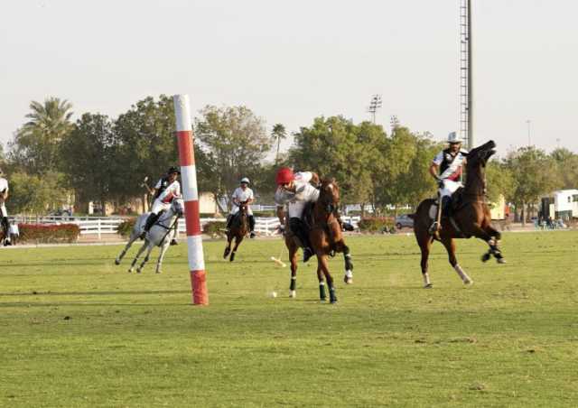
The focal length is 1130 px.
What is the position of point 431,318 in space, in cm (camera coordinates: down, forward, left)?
(146, 1434, -181)

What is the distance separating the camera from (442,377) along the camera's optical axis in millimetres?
9461

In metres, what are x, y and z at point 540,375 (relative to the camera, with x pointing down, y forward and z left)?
(1.45, 9.55, -2.13)

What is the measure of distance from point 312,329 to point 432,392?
4501 millimetres

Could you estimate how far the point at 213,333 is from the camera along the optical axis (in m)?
12.9

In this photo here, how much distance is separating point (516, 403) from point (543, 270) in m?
17.2

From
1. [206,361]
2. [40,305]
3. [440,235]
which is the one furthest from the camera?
[440,235]

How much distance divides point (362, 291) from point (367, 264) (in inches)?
385

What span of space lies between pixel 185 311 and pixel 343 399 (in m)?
7.47

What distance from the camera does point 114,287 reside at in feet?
70.6

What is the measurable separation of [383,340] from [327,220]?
5077mm

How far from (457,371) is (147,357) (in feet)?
10.0

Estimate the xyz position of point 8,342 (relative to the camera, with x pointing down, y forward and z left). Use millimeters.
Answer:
(1520, 12336, 3075)

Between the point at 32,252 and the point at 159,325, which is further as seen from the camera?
the point at 32,252

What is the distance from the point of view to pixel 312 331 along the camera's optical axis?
1294cm

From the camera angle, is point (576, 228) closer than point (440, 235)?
No

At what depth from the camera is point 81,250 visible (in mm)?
44562

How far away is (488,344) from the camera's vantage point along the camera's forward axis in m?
11.5

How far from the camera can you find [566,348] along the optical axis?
11.1 m

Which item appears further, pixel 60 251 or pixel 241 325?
pixel 60 251

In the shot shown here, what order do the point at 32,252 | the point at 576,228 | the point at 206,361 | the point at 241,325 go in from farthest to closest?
the point at 576,228 > the point at 32,252 > the point at 241,325 > the point at 206,361

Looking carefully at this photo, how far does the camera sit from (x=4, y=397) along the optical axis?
29.1 feet

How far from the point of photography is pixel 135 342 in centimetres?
1214
